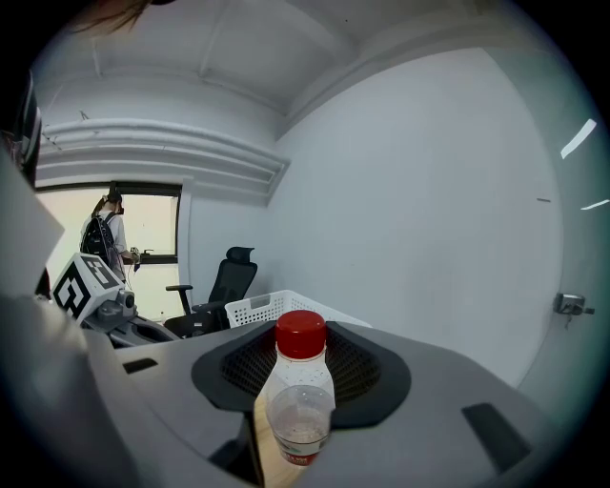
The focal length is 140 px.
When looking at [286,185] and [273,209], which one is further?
[273,209]

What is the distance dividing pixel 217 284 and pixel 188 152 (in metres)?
1.41

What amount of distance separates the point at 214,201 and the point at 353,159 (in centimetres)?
146.7

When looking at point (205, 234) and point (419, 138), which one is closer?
point (419, 138)

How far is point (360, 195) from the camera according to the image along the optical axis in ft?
2.85

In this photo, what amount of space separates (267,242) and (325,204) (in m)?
0.97

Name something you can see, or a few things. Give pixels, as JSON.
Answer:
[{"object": "single clear plastic bottle", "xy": [300, 401]}]

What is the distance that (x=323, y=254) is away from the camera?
1.10 m

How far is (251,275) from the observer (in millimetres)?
1206

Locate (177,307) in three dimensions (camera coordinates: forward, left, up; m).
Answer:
(1.285, 1.487, -0.705)

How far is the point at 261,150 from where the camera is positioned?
49.24 inches

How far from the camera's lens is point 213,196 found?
1.43 m

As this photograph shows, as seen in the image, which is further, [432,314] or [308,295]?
[308,295]

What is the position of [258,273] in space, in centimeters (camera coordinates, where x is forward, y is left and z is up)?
(181.0, 60.4, -33.9)

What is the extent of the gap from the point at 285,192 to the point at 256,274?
1.08m

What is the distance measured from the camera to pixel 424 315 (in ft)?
1.87

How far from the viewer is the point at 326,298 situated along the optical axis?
3.503 ft

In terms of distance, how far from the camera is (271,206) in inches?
68.75
